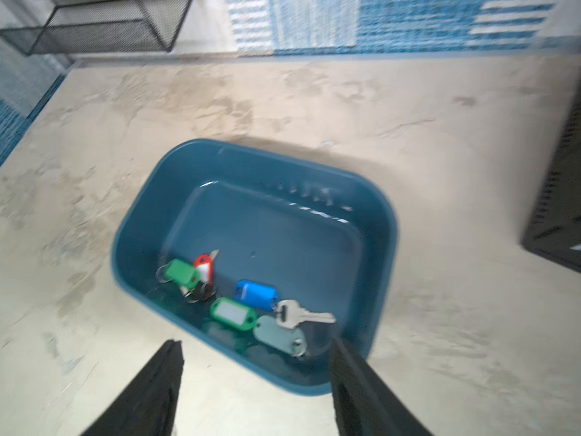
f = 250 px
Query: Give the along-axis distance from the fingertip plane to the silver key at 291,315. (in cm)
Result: 11.0 centimetres.
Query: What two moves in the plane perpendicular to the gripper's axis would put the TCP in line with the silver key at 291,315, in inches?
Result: Right by 1.4 inches; down by 3.9 inches.
